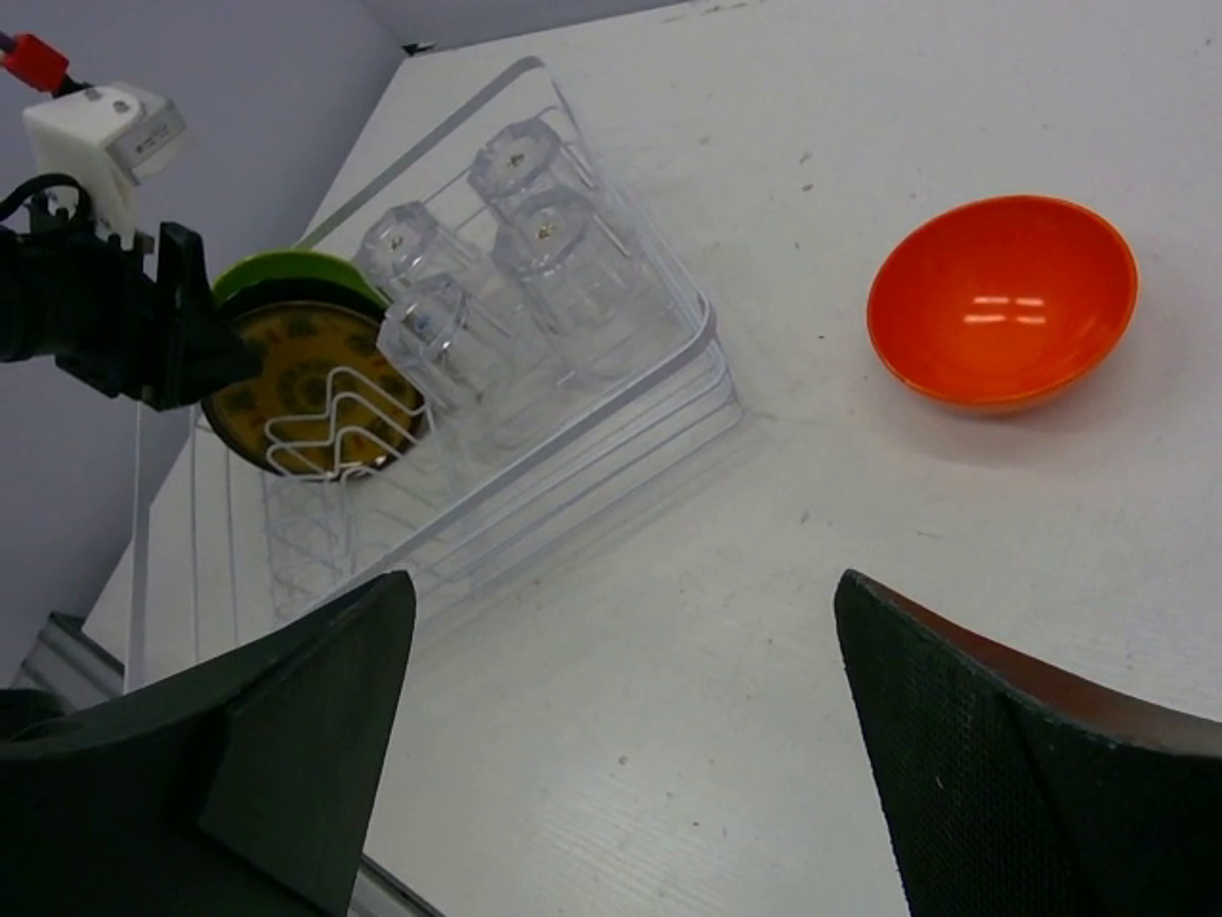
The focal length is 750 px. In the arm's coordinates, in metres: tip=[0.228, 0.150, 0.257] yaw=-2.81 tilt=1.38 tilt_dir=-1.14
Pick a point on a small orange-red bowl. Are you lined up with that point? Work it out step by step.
Small orange-red bowl: at (1003, 300)
Going straight down, the gripper lands at: (883, 730)
Offset right in the image: about 0.094 m
Offset up in the image: about 0.194 m
Image right, in the arm's axes = (cos(yaw), sin(yaw)) = (cos(-2.81), sin(-2.81)) = (-0.946, -0.326)
Image up, in the arm's axes = (-sin(yaw), cos(yaw)) = (0.326, -0.946)
Move = offset right * image right + offset up * image up = 0.094 * (-0.946, -0.326) + 0.194 * (0.326, -0.946) = (-0.026, -0.214) m
New position = tip + move = (0.228, 0.150) + (-0.026, -0.214) = (0.202, -0.064) m
Distance to move = sqrt((-0.026)^2 + (-0.214)^2) = 0.216 m
Lined up (within 0.02 m)? 0.216 >= 0.02, so no
